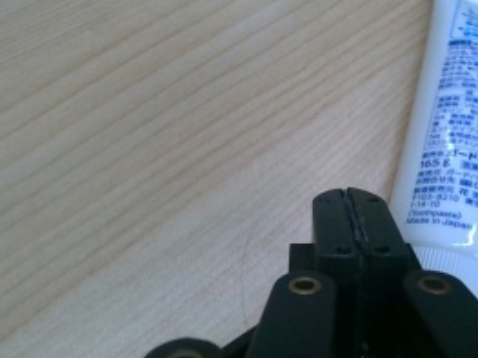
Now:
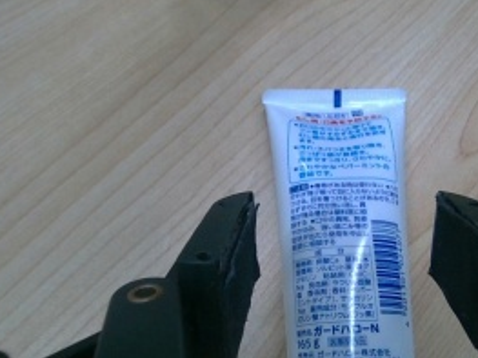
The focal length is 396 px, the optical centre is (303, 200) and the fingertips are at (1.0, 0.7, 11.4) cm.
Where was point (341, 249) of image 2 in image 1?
out of view
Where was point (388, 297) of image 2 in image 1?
out of view
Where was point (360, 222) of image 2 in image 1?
out of view
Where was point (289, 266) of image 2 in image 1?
[430, 99]
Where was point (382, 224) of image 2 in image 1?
out of view
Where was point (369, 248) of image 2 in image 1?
out of view
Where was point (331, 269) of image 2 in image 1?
out of view
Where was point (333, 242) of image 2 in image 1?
out of view
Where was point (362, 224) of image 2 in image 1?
out of view
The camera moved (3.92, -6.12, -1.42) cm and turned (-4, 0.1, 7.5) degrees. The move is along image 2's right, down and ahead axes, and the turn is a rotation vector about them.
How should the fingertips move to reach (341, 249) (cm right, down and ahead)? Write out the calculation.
In image 1: out of view, so can't triangulate
Depth ≈ 13.0 cm
Right of the camera = (x - centre x) * depth / focal length = (341 - 303) * 13.0 / 396 = 1.2 cm
Down from the camera = (y - centre y) * depth / focal length = (249 - 200) * 13.0 / 396 = 1.6 cm
Offset = (right, down, depth) - fingertips = (1.2, 1.6, 13.0) - (1.0, 0.7, 11.4) = (0.2, 0.9, 1.6) cm
Is that point where the fingertips would close? maybe
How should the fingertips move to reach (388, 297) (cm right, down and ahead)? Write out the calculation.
In image 1: out of view, so can't triangulate
Depth ≈ 12.5 cm
Right of the camera = (x - centre x) * depth / focal length = (388 - 303) * 12.5 / 396 = 2.7 cm
Down from the camera = (y - centre y) * depth / focal length = (297 - 200) * 12.5 / 396 = 3.1 cm
Offset = (right, down, depth) - fingertips = (2.7, 3.1, 12.5) - (1.0, 0.7, 11.4) = (1.7, 2.4, 1.1) cm
Is that point where the fingertips would close? no
